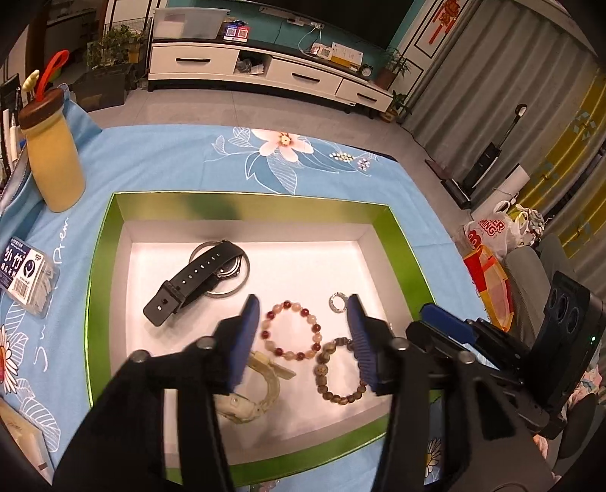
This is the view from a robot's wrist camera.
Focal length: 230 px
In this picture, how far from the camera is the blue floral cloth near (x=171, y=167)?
Roughly 25.8 cm
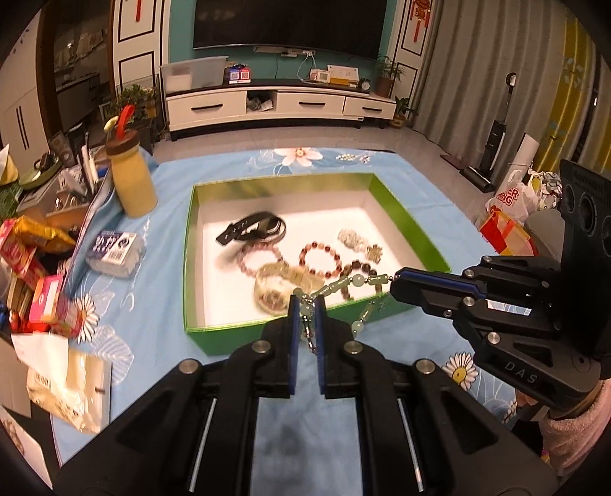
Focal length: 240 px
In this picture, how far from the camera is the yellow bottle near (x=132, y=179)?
Roughly 28.6 cm
